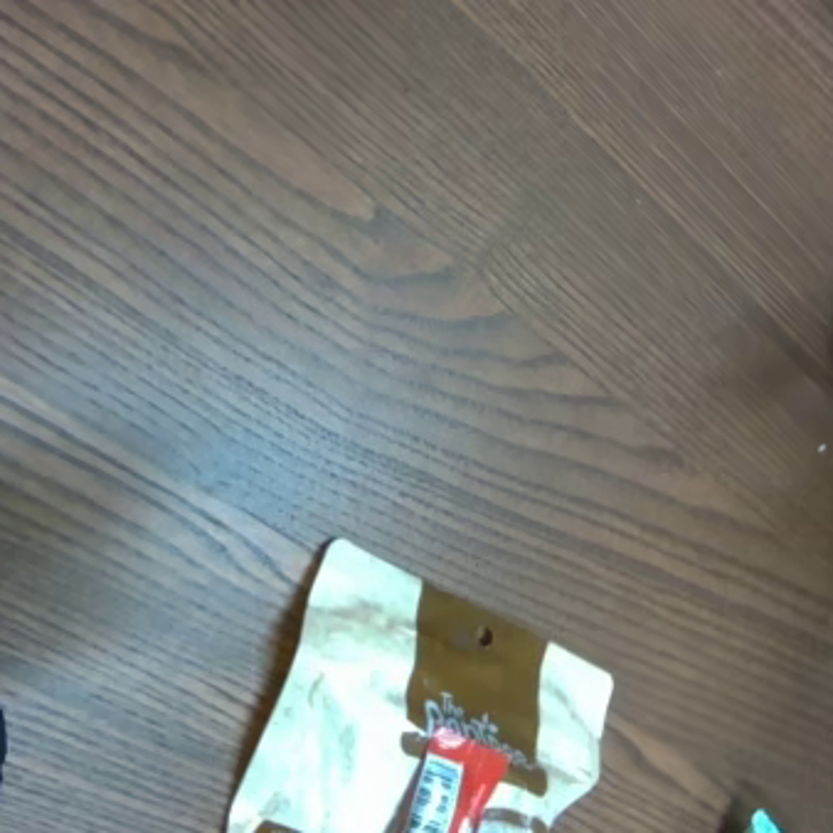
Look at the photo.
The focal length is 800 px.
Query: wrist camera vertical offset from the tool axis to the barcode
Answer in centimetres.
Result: 16.2 cm down
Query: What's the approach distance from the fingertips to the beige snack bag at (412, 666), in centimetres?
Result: Approx. 15.0 cm
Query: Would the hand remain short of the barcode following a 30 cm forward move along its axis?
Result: No
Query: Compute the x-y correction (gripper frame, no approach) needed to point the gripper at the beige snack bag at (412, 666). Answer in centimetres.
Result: 0.1 cm to the right; 12.4 cm down
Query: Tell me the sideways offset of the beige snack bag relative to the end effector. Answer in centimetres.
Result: 0.1 cm to the right
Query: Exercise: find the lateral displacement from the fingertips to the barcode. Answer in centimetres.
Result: 0.6 cm to the right
